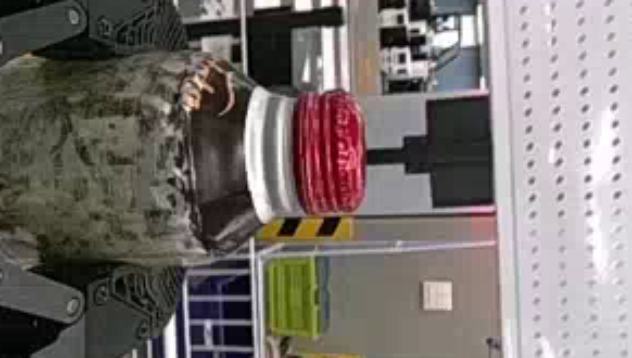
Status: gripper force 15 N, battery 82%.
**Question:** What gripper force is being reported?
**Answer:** 15 N

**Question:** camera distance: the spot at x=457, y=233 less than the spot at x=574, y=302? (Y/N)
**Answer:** N

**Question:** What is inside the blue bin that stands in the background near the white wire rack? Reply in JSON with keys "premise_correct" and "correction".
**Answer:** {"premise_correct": false, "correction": "The bin near the white wire rack is bright green, not blue, and its contents can't be made out."}

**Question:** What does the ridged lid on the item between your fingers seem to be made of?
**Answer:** Shiny plastic, it seems.

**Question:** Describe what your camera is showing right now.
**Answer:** Dark gripper fingers are on either side of a bottle that appears sideways in the view, with a white perforated surface, a green bin and a white wire rack beyond it.

